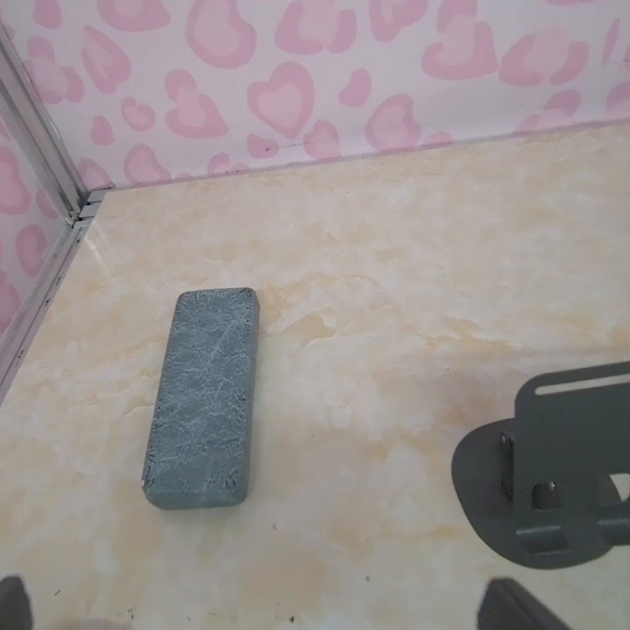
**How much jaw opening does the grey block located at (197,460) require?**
6.6 centimetres

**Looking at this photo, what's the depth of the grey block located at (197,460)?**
29.7 centimetres

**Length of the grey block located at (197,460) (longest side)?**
15.9 centimetres

